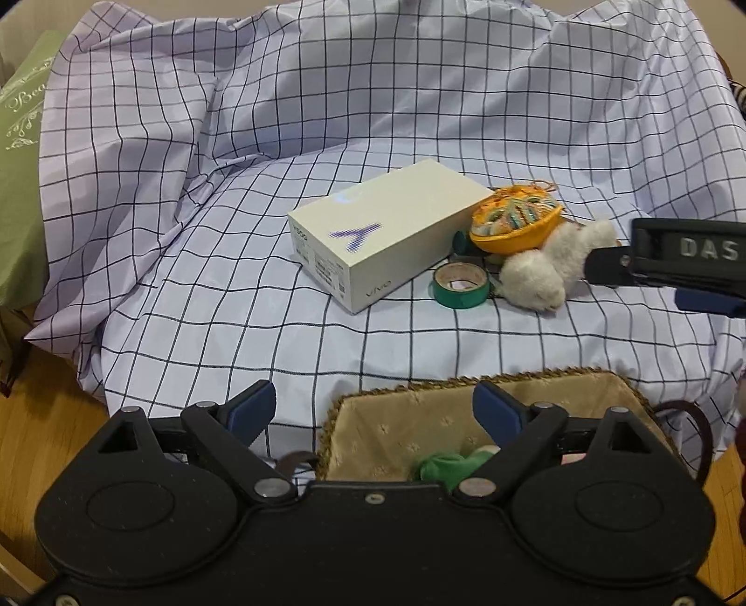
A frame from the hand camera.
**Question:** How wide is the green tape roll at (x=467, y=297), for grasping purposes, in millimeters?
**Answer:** ~46 mm.

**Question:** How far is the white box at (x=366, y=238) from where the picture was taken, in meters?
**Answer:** ~0.257 m.

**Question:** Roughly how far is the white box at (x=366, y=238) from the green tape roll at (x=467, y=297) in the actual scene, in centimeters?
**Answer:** ~8.9 cm.

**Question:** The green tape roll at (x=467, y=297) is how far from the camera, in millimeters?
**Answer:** ~264 mm.

